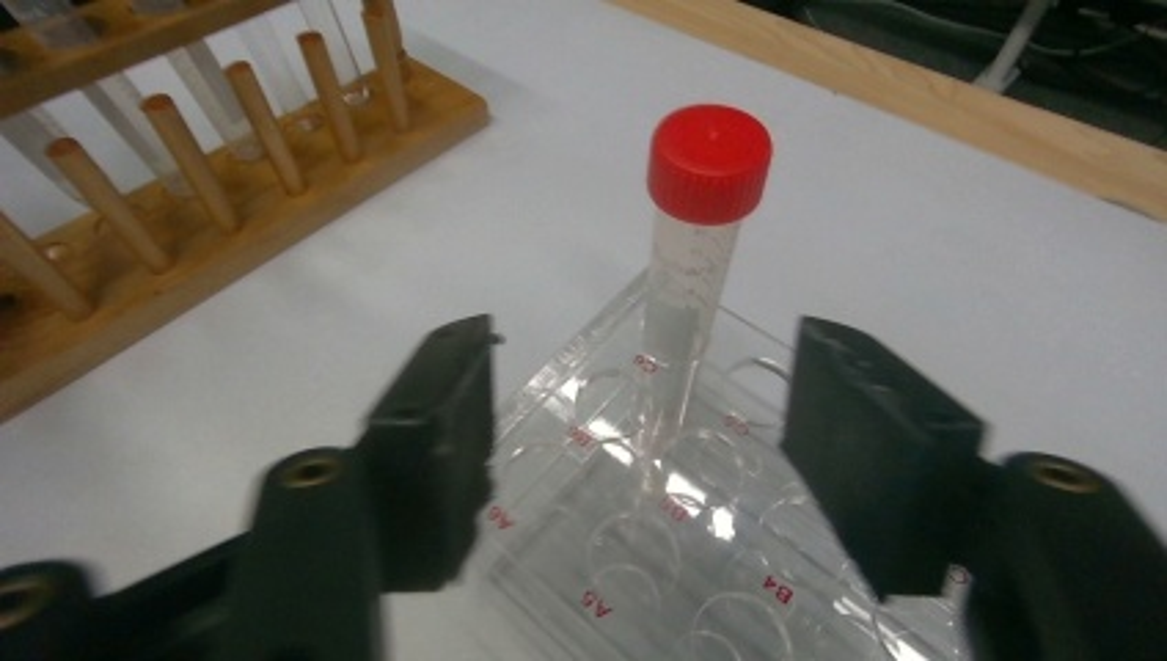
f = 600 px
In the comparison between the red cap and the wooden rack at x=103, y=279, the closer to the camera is the red cap.
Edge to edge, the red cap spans 2.0 cm.
